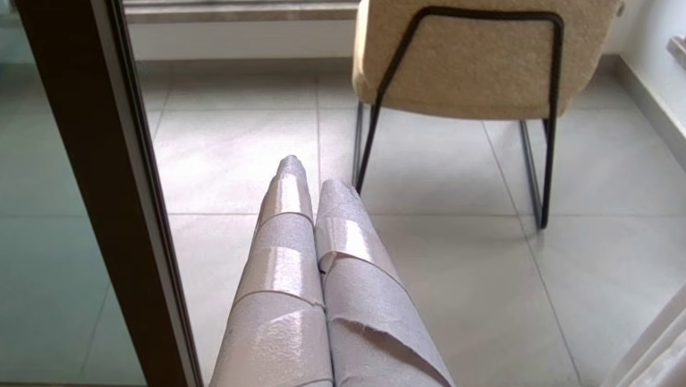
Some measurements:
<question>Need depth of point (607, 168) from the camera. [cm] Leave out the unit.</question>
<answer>202.7</answer>
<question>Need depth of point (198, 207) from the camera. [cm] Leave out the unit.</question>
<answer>181.1</answer>
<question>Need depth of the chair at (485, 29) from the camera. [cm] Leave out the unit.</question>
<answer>129.0</answer>
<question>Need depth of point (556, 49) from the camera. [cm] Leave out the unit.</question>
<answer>130.5</answer>
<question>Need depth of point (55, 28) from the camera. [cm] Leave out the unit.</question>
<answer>55.0</answer>
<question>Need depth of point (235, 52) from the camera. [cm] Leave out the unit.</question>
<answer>236.8</answer>
